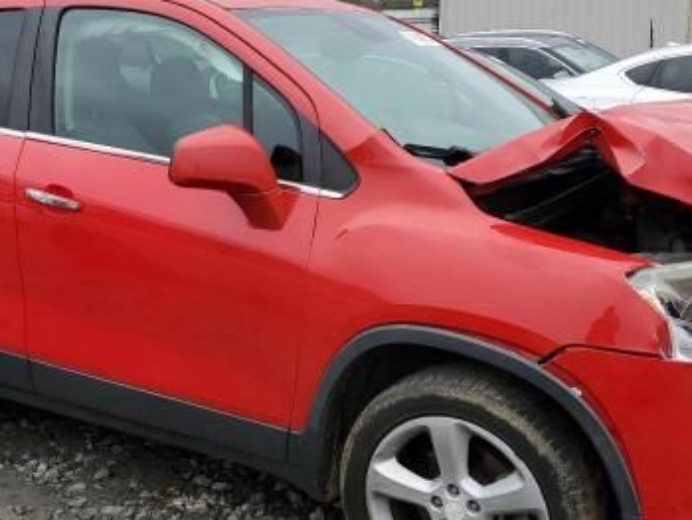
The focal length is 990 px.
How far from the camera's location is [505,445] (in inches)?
95.4

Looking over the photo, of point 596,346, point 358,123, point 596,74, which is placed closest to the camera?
point 596,346

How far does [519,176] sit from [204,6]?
1.12 metres

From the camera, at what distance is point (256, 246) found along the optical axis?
271 centimetres

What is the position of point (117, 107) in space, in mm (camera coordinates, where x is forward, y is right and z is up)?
(3091, -710, 472)

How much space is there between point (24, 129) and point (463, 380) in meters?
1.68

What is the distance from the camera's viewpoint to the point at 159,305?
2.90 meters

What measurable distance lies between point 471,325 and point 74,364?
4.61 ft

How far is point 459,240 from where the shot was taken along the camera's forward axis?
2466 millimetres

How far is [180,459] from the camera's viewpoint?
3.67m

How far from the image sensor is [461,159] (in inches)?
112

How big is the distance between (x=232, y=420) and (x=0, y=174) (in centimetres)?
112

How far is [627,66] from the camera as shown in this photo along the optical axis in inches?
352

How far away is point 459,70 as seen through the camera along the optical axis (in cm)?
352

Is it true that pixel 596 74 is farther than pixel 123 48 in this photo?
Yes

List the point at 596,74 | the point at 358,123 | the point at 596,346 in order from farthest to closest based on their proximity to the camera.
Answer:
1. the point at 596,74
2. the point at 358,123
3. the point at 596,346

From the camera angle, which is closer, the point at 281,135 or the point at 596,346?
the point at 596,346

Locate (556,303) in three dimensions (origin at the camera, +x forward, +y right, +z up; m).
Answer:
(2.32, 0.49, -0.10)

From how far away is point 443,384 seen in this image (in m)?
2.50

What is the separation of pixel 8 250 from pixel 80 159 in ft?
1.35

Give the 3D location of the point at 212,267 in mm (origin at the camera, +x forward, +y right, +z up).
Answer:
(2778, -376, -23)

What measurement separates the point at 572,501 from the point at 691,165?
2.88 feet

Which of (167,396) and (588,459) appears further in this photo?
(167,396)
